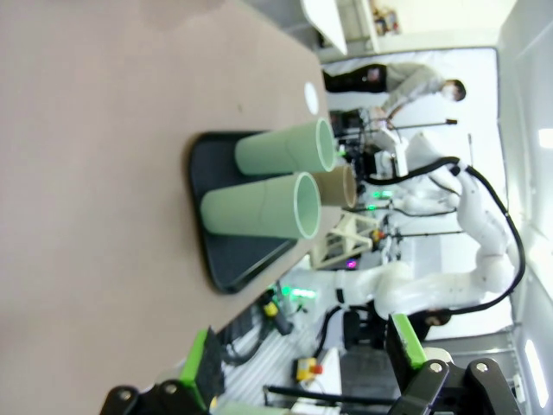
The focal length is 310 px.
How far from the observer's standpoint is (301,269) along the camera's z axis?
105.6 cm

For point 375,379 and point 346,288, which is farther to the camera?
point 375,379

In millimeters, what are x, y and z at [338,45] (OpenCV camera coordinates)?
(279, -770, 1290)

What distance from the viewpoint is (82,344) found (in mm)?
268

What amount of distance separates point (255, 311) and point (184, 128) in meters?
0.58

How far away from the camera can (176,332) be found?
399 mm

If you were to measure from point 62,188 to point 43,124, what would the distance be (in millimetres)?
69

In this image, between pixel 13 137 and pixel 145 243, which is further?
pixel 145 243

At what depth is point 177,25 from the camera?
16.01 inches

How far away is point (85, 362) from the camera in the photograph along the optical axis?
267 mm

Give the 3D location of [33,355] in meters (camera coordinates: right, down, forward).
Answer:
(-0.236, 0.138, 0.213)

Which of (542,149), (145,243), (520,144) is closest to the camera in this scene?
(145,243)

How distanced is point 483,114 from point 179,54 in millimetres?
3730

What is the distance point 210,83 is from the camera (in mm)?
485

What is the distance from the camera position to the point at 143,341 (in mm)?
346

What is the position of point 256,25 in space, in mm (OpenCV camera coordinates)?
(-50, -427, 629)

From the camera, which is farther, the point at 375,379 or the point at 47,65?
the point at 375,379

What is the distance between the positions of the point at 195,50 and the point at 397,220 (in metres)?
2.09

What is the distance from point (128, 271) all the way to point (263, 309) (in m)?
0.59

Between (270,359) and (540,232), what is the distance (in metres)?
4.24

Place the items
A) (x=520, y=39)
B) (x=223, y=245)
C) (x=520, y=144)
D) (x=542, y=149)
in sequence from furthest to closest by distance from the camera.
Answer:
(x=520, y=144)
(x=542, y=149)
(x=520, y=39)
(x=223, y=245)

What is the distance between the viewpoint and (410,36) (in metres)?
2.68

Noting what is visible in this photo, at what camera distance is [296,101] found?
2.682ft
